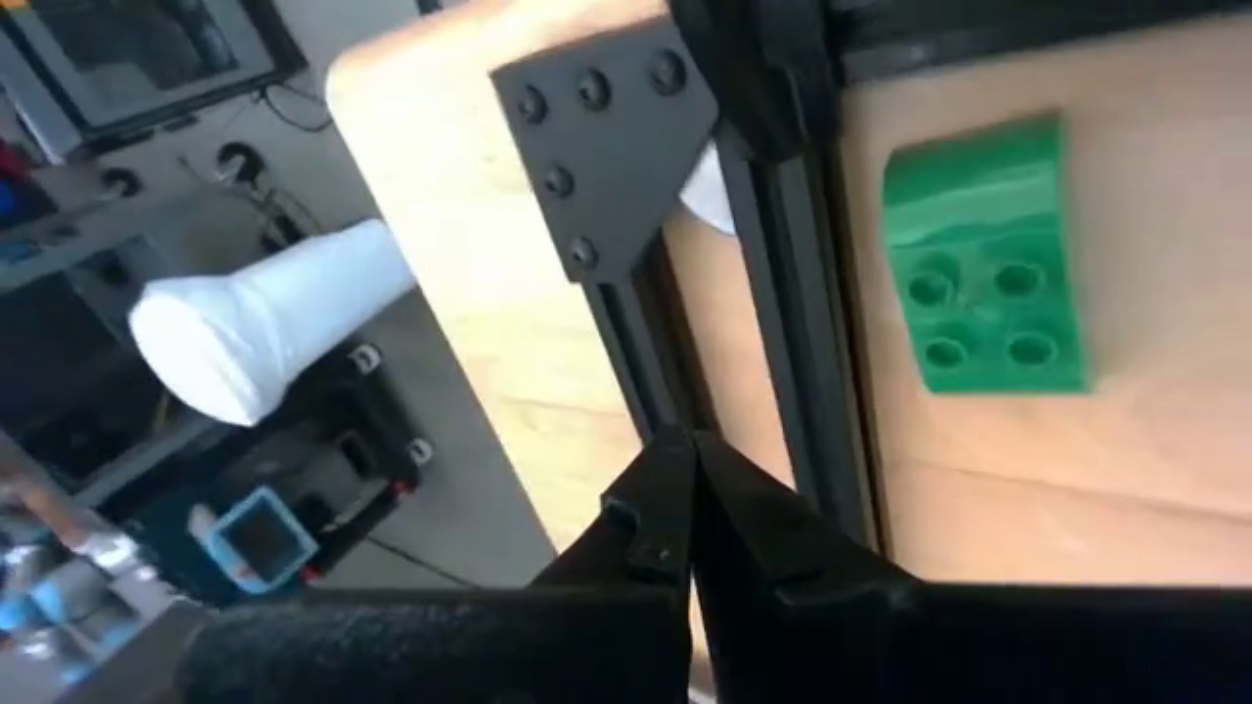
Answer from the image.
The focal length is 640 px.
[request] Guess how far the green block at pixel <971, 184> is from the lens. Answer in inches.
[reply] 4.9
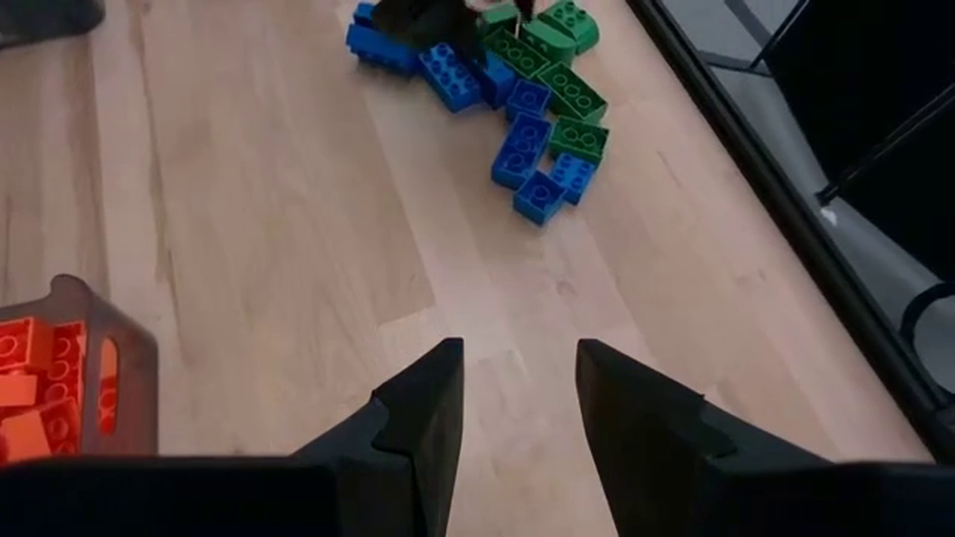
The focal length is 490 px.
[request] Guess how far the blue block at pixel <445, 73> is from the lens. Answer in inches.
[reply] 17.4
